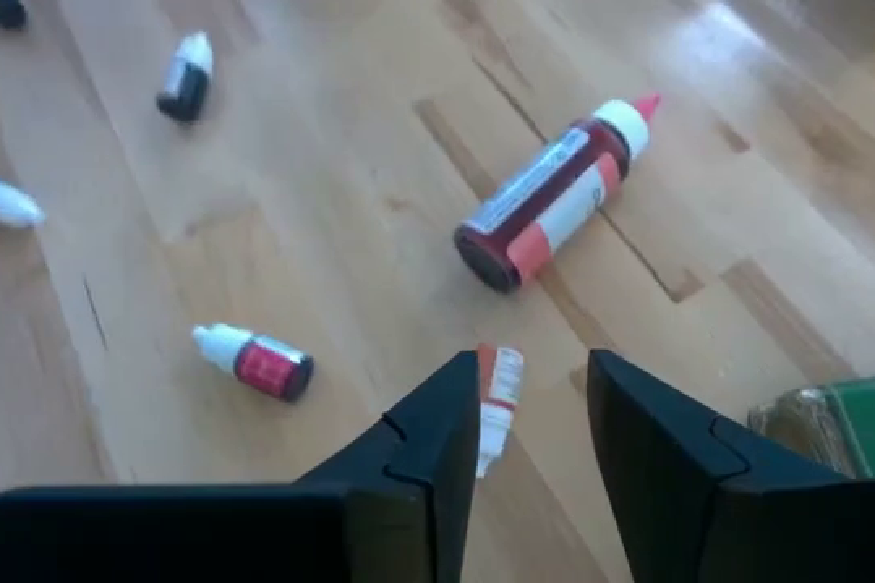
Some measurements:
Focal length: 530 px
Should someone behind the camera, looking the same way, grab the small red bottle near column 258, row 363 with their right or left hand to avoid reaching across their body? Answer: left
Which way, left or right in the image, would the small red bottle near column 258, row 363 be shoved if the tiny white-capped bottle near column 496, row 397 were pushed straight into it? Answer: left
